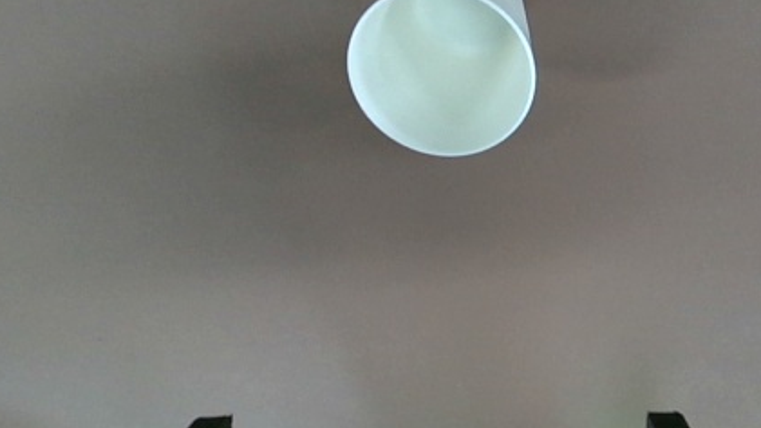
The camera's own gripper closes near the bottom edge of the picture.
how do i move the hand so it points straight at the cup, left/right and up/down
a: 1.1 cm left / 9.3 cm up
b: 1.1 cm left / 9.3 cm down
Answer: a
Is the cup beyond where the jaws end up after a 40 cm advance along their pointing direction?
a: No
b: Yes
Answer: a
